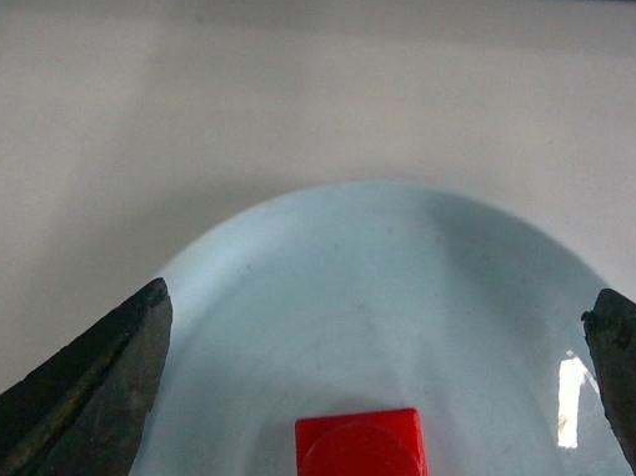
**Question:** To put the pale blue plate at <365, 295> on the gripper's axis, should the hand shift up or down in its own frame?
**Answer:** down

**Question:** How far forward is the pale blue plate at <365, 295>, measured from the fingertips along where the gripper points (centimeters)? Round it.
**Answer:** 5

